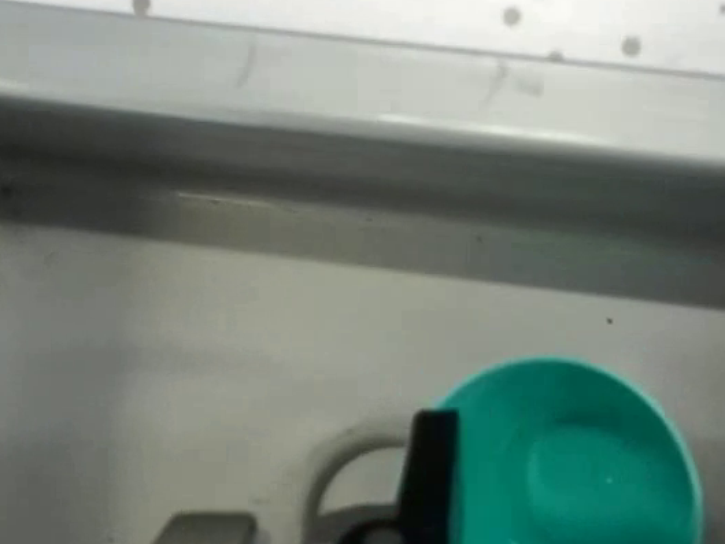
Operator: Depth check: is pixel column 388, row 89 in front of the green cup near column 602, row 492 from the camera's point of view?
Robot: Yes.
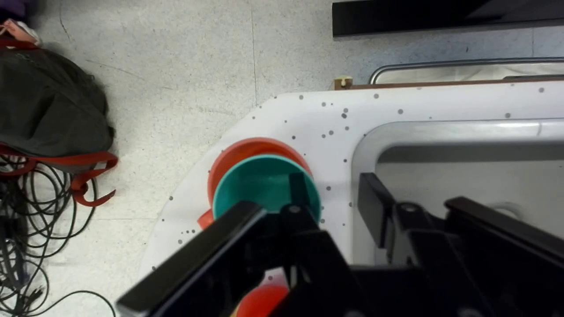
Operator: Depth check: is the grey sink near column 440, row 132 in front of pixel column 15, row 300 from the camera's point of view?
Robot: Yes.
